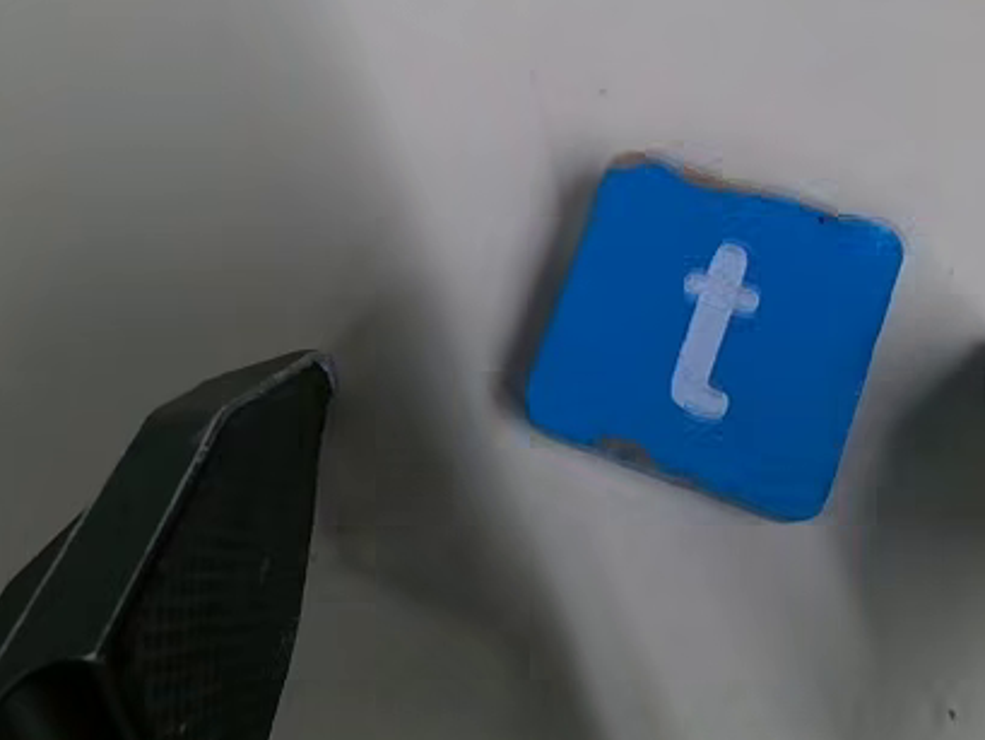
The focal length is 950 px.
[request] Could you tell me whether the blue block would fit into a gap 0.02 m wide? (Y/N)
[reply] N
